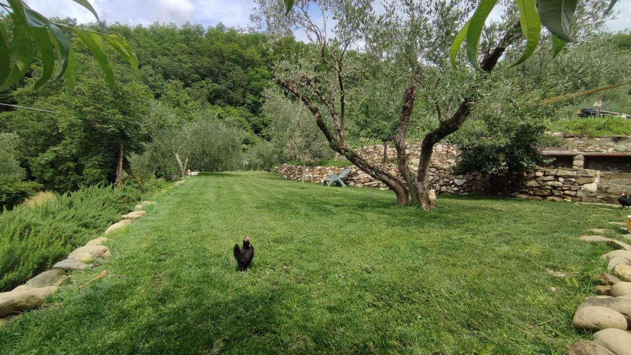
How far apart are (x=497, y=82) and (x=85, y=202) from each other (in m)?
9.82

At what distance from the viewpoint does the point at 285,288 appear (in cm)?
325

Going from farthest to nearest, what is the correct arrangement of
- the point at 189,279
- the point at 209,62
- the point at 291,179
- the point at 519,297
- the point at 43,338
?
1. the point at 209,62
2. the point at 291,179
3. the point at 189,279
4. the point at 519,297
5. the point at 43,338

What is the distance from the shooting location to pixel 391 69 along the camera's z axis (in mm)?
7031

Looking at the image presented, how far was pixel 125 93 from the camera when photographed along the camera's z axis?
38.4 feet

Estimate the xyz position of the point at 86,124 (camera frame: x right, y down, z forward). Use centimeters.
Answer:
(-957, -222, 1132)

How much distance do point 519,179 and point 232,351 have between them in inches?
466

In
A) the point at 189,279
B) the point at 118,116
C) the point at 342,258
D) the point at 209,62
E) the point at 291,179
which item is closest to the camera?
the point at 189,279

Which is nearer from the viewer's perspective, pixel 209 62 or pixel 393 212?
pixel 393 212

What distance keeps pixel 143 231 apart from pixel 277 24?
6076 mm

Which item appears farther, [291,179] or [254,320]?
[291,179]

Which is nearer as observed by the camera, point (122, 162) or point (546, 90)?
point (546, 90)

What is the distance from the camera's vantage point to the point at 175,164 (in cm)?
2155

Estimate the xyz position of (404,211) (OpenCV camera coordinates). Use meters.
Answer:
(2.39, 0.92, 7.25)

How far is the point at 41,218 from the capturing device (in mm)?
5129

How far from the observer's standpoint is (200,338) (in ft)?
7.75

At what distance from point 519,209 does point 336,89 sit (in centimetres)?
621

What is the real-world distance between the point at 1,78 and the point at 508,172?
1321 centimetres

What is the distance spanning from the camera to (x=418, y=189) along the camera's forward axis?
7.71m

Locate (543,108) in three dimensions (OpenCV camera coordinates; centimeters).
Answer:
(761, -230, 906)

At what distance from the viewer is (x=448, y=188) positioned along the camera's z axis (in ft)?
42.1

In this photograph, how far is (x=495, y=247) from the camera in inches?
170

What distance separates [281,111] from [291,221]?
16.5 metres
